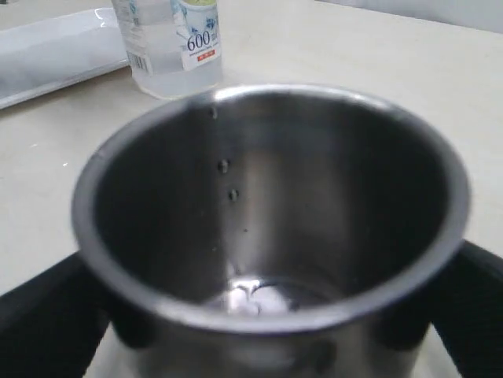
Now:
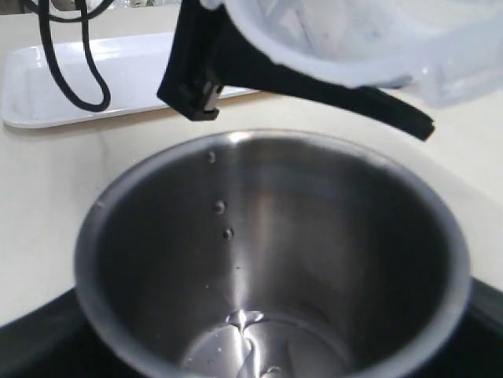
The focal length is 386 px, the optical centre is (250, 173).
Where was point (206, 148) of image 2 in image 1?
moved
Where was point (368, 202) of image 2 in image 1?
moved
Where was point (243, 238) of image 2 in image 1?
moved
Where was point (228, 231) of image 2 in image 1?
moved
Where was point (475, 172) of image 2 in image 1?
[349, 87]
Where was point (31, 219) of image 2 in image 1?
out of view
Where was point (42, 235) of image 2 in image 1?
out of view
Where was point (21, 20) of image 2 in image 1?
out of view
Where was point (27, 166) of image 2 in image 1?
out of view
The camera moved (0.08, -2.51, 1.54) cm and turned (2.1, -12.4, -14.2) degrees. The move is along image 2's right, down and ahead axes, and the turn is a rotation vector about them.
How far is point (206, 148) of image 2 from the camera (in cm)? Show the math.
Match in image 1: it moved, so can't triangulate
Estimated depth ~ 10.7 cm
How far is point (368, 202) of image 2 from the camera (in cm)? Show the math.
Match in image 1: it moved, so can't triangulate
Estimated depth ~ 10.5 cm
